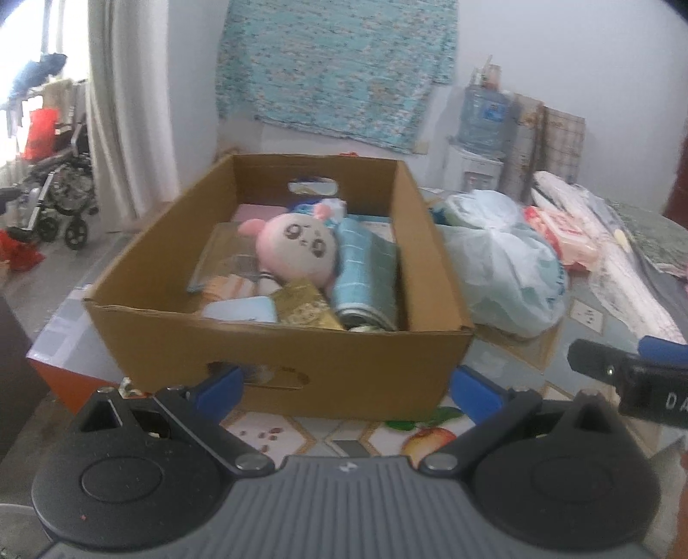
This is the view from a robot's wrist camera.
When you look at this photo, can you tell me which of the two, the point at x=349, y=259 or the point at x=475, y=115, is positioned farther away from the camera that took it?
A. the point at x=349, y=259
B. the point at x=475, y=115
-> B
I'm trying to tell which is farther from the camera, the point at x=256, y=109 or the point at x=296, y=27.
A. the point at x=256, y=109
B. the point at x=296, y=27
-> A
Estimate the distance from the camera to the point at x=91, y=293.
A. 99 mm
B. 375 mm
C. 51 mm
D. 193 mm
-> D
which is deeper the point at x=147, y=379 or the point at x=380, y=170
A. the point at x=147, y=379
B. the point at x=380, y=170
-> B
